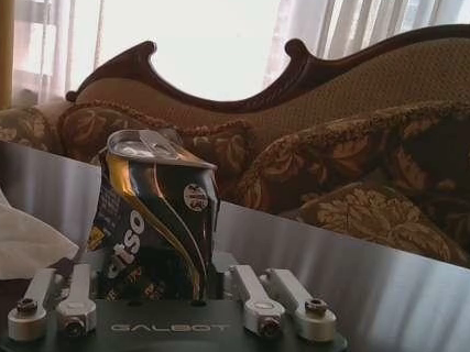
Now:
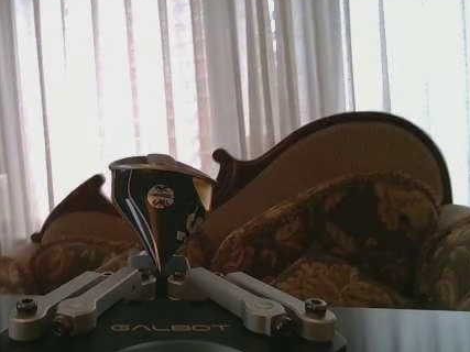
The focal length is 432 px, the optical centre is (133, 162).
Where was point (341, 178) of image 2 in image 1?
[437, 103]
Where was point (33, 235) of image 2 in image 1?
[68, 94]
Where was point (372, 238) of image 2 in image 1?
[450, 180]
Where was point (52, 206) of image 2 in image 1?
[95, 67]
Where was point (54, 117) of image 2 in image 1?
out of view
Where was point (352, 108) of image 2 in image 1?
out of view
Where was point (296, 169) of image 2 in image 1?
[381, 82]
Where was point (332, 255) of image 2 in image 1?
[394, 188]
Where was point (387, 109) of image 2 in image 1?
out of view
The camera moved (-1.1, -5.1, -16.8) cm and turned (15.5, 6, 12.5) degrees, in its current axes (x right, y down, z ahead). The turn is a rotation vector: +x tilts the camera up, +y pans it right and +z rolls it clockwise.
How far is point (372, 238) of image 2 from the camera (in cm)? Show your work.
Same point in image 1: (450, 180)
Lens distortion: too large to triangulate
Depth ≈ 131.4 cm
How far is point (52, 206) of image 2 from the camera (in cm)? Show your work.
Same point in image 1: (95, 67)
Lens distortion: small
With the camera's turn undone = (95, 67) rotated by (-15.5, -6, -12.5) degrees = (43, 199)
Disparity in x = 43 − 52 = -9 px, too small to triangulate
Depth ≈ 260.6 cm
